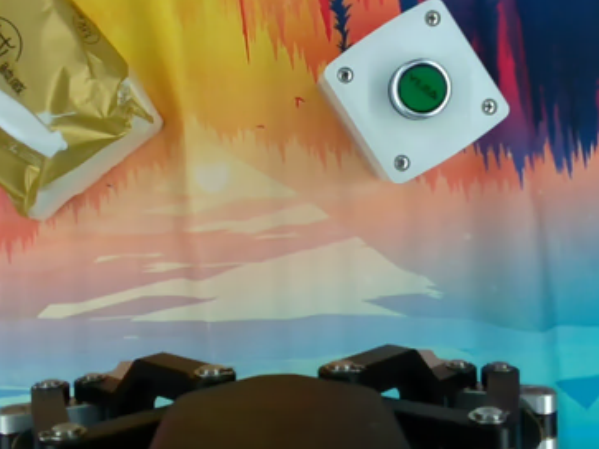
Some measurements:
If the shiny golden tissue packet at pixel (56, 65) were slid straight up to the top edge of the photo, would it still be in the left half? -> yes
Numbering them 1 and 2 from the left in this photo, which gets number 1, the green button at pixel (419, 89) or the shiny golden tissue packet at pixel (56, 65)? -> the shiny golden tissue packet
